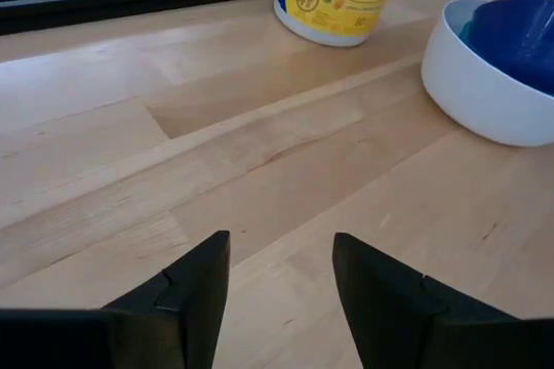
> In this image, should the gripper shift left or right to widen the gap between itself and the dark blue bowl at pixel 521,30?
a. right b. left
b
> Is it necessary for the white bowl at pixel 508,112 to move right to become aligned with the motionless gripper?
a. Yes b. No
b
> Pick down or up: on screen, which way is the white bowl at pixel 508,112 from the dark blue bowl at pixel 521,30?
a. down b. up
a
